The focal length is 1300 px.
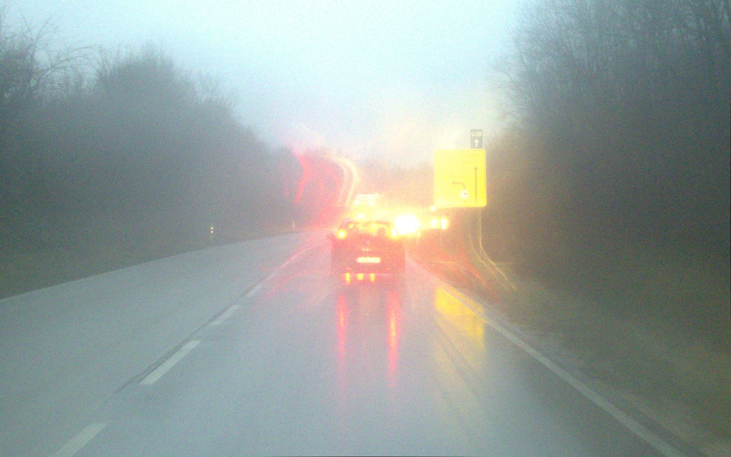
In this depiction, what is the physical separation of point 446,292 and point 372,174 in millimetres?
6152

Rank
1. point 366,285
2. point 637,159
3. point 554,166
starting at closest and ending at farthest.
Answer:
point 366,285, point 637,159, point 554,166

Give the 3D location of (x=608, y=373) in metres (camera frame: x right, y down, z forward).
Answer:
(2.35, 1.43, 12.51)

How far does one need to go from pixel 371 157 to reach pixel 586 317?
125 ft

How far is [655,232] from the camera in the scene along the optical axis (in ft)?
111

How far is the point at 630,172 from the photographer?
36.1 meters

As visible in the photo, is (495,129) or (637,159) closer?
(637,159)

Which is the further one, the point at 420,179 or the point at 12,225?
the point at 420,179

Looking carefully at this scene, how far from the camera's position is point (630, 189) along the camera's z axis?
35.1m

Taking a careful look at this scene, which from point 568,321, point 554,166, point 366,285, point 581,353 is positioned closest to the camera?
point 581,353

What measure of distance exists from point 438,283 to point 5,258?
90.7ft

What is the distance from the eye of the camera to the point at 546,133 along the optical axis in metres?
57.1

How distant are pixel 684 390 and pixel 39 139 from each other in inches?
1427

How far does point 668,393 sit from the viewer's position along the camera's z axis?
11565 millimetres

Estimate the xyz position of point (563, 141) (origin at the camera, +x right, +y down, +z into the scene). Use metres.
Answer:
(8.76, -3.56, 57.11)

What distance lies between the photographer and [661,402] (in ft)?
36.2

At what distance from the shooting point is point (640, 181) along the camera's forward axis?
3518 cm

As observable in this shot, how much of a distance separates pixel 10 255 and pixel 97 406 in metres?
24.2

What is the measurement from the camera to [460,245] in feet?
189

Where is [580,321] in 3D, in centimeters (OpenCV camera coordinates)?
(295, 132, 1763)

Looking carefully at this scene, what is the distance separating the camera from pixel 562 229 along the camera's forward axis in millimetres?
57163

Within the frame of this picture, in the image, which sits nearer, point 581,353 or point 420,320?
point 581,353

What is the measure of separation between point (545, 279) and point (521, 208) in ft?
10.8
